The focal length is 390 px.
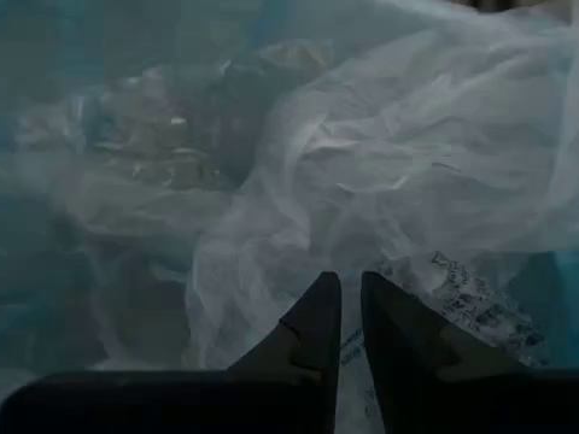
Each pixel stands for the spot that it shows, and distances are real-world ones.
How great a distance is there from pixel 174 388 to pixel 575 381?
36mm

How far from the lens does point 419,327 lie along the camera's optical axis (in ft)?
0.230

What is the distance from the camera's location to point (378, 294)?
0.287 feet

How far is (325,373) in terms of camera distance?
2.32 inches

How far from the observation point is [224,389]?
0.035 meters

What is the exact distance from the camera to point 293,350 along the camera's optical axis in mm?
63

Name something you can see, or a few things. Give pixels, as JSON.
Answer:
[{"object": "printed packet", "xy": [479, 315]}]

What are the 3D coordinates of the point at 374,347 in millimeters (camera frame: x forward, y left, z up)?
(90, -20, -31)

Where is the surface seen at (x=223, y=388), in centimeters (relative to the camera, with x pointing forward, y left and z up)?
(3.5, 0.6, -1.5)

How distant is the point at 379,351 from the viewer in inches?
3.36

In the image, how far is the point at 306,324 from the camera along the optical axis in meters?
0.072

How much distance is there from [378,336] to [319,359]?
0.098 ft

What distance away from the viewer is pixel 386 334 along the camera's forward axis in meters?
0.079
